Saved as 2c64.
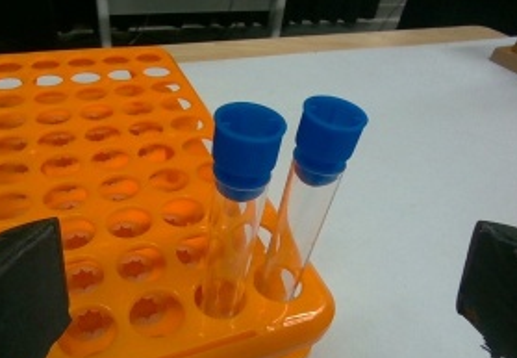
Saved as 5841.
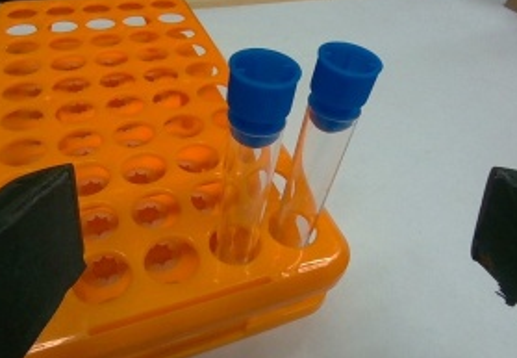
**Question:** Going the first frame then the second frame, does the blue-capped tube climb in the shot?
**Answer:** Yes.

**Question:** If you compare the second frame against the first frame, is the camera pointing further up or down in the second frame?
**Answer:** Down.

